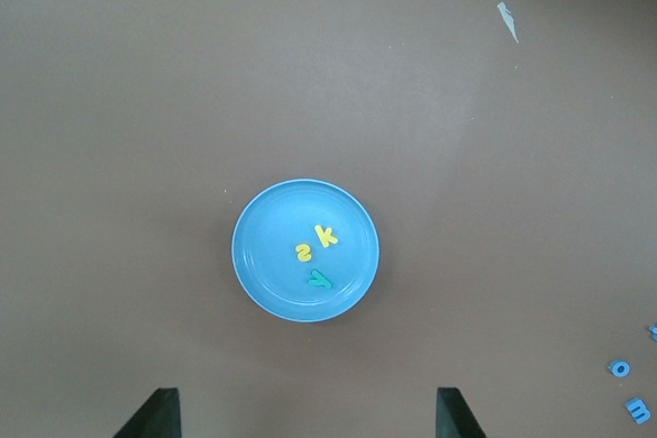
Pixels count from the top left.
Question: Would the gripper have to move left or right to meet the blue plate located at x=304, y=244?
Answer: Looks like left.

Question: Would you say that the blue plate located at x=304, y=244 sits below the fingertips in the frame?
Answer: No.

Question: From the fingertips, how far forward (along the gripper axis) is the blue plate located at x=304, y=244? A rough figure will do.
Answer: I'd say 44 centimeters.

